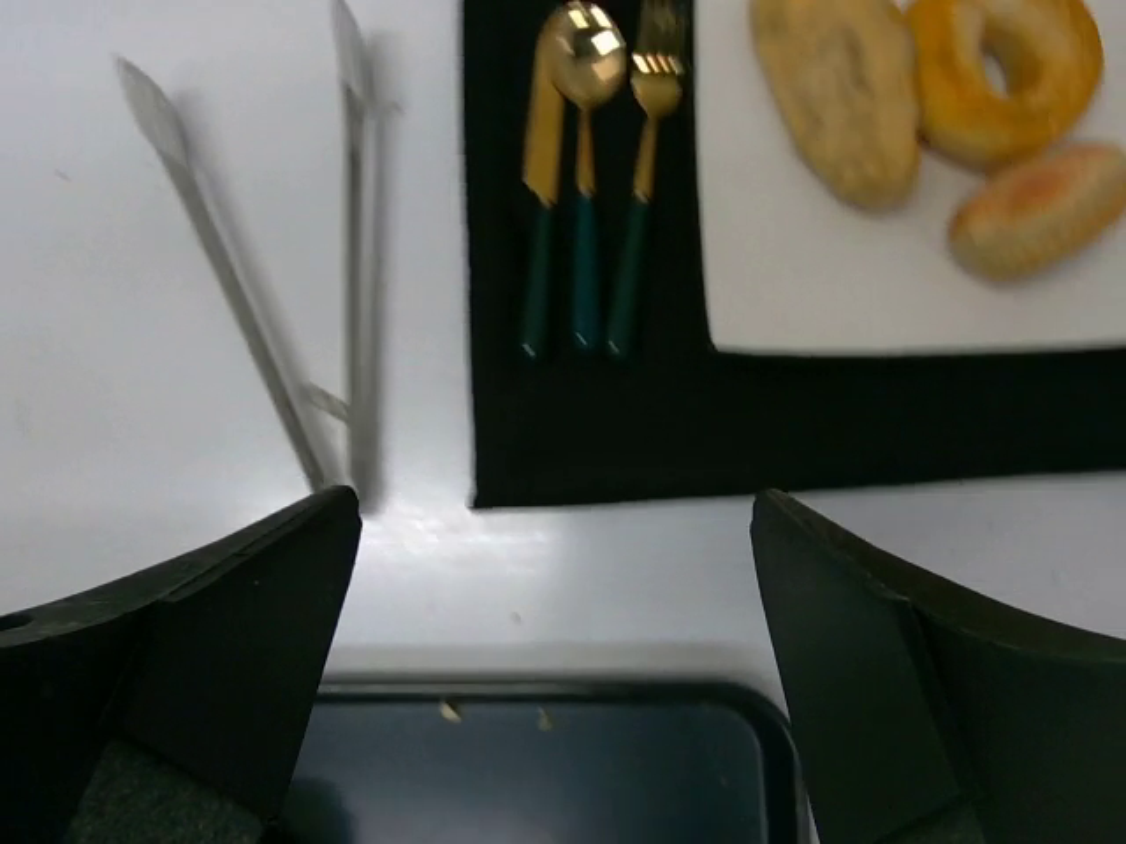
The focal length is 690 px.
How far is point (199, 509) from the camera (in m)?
0.358
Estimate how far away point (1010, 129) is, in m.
0.300
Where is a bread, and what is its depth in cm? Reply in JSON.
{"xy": [1045, 206], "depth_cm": 27.6}
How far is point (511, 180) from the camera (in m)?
0.359
